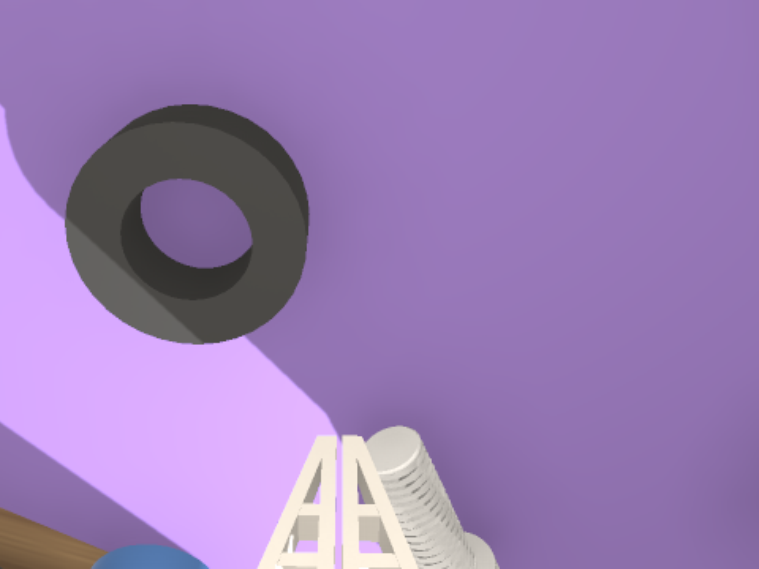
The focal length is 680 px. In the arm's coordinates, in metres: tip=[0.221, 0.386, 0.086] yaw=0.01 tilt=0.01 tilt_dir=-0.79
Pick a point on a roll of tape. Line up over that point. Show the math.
Roll of tape: at (166, 282)
Where the gripper would land: (338, 267)
Error right in the image ≈ -0.045 m
Error up in the image ≈ 0.002 m
Image right, in the arm's axes = (cos(yaw), sin(yaw)) = (cos(0.01), sin(0.01)) = (1.000, 0.010)
Image up, in the arm's axes = (-sin(yaw), cos(yaw)) = (-0.010, 1.000)
Move = error right × image right + error up × image up = -0.045 × (1.000, 0.010) + 0.002 × (-0.010, 1.000) = (-0.045, 0.002) m
New position = tip + move = (0.221, 0.386) + (-0.045, 0.002) = (0.176, 0.388) m
Distance to move = √((-0.045)² + 0.002²) = 0.045 m
Lined up before the move (within 0.02 m)? 0.045 ≥ 0.02, so no
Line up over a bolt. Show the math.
Bolt: at (424, 504)
Where the gripper would land: (338, 267)
Error right in the image ≈ 0.024 m
Error up in the image ≈ -0.064 m
Image right, in the arm's axes = (cos(yaw), sin(yaw)) = (cos(0.01), sin(0.01)) = (1.000, 0.010)
Image up, in the arm's axes = (-sin(yaw), cos(yaw)) = (-0.010, 1.000)
Move = error right × image right + error up × image up = 0.024 × (1.000, 0.010) + (-0.064) × (-0.010, 1.000) = (0.025, -0.064) m
New position = tip + move = (0.221, 0.386) + (0.025, -0.064) = (0.246, 0.322) m
Distance to move = √(0.025² + (-0.064)²) = 0.069 m
Lined up before the move (within 0.02 m)? 0.069 ≥ 0.02, so no
